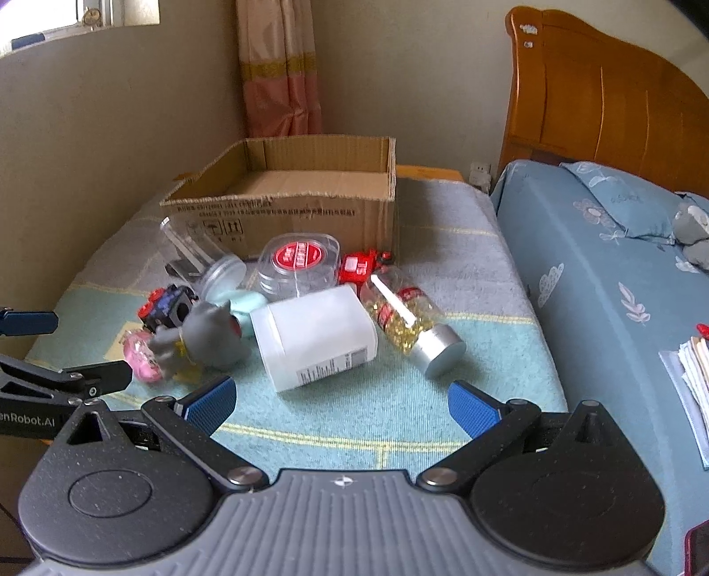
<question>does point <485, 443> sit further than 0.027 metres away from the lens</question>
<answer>yes</answer>
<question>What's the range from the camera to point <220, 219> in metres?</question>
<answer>about 0.323 metres</answer>
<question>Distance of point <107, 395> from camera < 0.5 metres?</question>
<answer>yes</answer>
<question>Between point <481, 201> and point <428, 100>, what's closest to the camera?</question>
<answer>point <481, 201></answer>
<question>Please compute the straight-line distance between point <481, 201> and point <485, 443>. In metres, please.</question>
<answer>about 0.502 metres</answer>
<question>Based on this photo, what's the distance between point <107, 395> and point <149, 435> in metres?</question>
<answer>about 0.219 metres</answer>
